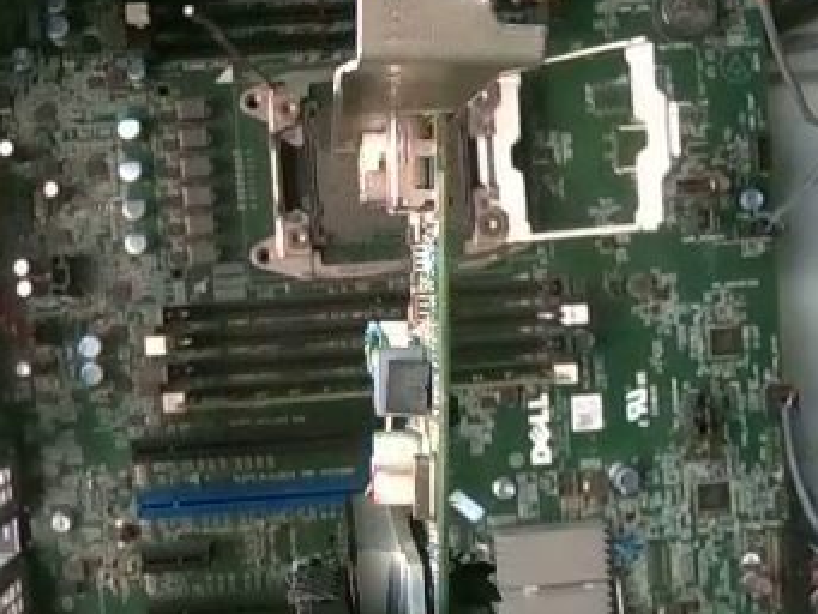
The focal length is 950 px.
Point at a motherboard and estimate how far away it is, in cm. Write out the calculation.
Location: (202, 262)
Opposite edges: (22, 327), (774, 292)
Size in pixels = sqrt((774 - 22)^2 + (327 - 292)^2) = 753 px
Actual size ≈ 27.7 cm
Depth = focal length * actual size / size in pixels = 950 * 27.7 / 753 = 34.9 cm
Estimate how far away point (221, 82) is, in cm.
34.3
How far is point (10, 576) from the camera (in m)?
0.328
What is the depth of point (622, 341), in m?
0.350
